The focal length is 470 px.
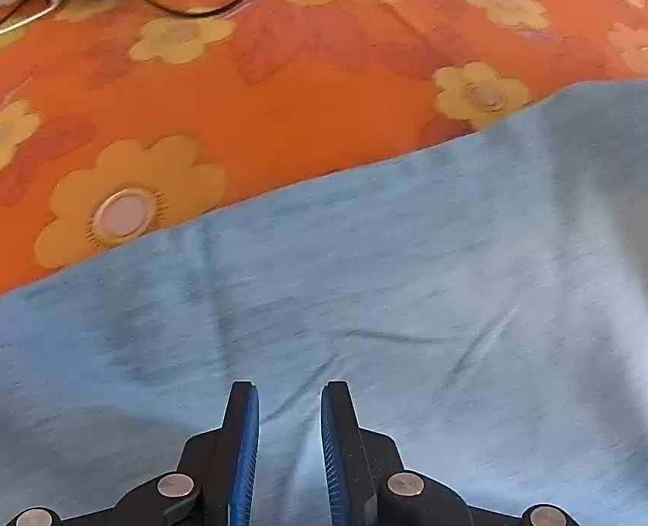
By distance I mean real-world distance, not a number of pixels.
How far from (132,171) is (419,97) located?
0.17 metres

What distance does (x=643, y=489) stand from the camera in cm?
13.8

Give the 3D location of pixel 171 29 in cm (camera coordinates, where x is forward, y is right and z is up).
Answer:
(31.2, -11.3, 18.0)

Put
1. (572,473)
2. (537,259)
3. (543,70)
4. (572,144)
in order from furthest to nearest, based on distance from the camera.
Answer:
(543,70)
(572,144)
(537,259)
(572,473)

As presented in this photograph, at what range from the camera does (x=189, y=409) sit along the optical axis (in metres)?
0.17

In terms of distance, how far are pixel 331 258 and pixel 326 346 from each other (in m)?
0.04

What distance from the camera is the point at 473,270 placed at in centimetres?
19.1

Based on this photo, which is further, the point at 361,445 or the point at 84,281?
the point at 84,281

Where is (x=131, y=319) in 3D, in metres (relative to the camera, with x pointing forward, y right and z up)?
(0.187, -0.082, -0.024)

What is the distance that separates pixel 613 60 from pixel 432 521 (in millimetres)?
382

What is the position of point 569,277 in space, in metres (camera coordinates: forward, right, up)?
(0.183, 0.106, -0.005)

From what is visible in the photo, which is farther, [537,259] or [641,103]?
[641,103]

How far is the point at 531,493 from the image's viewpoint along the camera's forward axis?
5.61 inches

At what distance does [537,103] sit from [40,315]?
0.936ft

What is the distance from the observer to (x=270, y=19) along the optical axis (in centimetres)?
31.2

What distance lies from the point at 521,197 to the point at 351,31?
0.18 meters

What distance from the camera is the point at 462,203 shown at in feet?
0.68

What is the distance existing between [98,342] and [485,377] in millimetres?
159

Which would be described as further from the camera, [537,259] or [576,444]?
[537,259]

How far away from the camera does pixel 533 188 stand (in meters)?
0.21

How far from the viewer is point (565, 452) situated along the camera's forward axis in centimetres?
14.8

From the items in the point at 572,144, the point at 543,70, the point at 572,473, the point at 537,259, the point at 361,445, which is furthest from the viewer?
the point at 543,70

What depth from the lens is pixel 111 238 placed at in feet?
0.70
